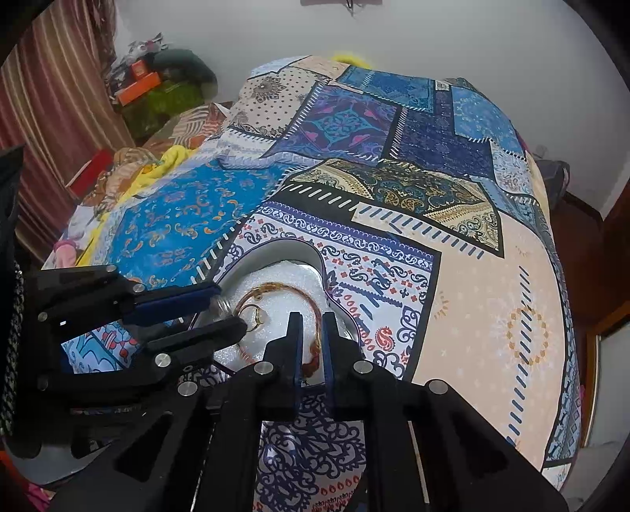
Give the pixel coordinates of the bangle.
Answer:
(311, 315)

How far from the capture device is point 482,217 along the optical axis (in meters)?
0.209

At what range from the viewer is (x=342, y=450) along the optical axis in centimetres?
11.2

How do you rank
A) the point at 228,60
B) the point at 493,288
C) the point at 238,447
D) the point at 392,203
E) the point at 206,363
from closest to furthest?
the point at 238,447, the point at 206,363, the point at 493,288, the point at 392,203, the point at 228,60

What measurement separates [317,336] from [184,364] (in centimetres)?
7.6

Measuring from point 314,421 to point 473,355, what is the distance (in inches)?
4.83

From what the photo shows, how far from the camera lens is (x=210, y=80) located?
1246 millimetres

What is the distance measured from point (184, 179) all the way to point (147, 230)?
12.8 centimetres

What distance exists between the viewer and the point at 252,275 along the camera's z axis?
0.163m

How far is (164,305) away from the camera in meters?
0.110

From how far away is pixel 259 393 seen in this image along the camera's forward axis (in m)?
0.067

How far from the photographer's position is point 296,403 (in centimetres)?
6.7

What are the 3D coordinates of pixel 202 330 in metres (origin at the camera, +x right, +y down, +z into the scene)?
(-0.048, 0.032, 0.102)

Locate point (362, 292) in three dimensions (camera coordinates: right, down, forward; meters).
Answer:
(0.041, 0.023, 0.176)

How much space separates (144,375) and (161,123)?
1395 millimetres

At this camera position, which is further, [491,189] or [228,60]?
[228,60]

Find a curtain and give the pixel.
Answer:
[51,102]

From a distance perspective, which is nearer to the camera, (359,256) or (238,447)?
(238,447)

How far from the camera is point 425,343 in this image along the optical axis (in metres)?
0.150

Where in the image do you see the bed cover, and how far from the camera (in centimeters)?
(492, 315), 15.4 centimeters
